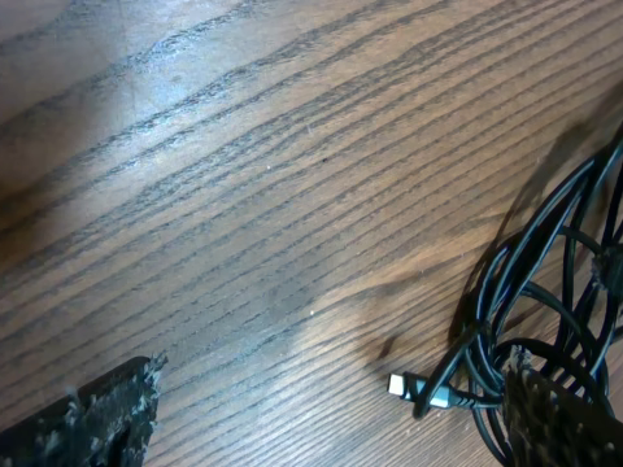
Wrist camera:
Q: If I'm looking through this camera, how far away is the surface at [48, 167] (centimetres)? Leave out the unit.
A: 11.3
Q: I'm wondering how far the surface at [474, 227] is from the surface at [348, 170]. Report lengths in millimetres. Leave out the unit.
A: 76
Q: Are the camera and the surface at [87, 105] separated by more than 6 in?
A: No.
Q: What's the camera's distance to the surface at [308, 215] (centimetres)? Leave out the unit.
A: 15.1
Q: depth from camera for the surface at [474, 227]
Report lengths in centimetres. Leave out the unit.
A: 19.2
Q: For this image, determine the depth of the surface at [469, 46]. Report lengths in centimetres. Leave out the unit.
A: 16.5
